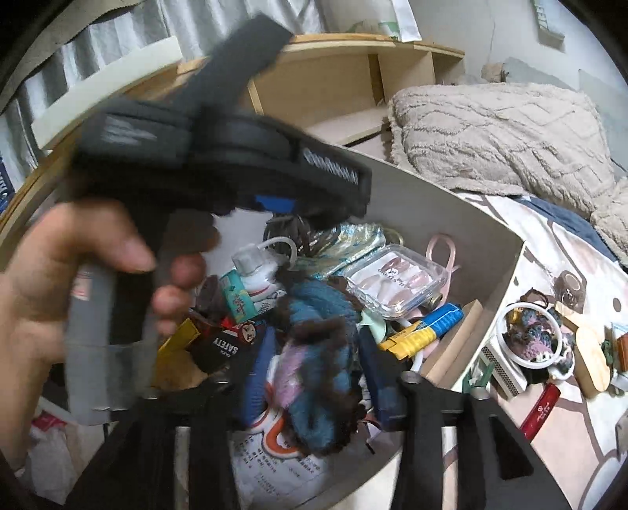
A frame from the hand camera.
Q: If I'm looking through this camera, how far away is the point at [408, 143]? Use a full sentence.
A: From where the picture was taken, the point at [408, 143] is about 38.8 centimetres away.
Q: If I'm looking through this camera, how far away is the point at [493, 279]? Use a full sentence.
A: From where the picture was taken, the point at [493, 279] is about 17.3 centimetres away.
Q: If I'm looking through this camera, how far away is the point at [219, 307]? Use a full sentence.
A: From where the picture was taken, the point at [219, 307] is about 22.8 centimetres away.
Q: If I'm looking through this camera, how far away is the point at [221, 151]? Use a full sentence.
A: From where the picture was taken, the point at [221, 151] is about 6.0 centimetres away.
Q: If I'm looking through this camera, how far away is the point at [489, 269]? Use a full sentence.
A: From where the picture was taken, the point at [489, 269] is about 17.4 centimetres away.
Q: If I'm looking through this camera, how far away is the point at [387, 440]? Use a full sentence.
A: From where the picture was taken, the point at [387, 440] is about 10.5 centimetres away.
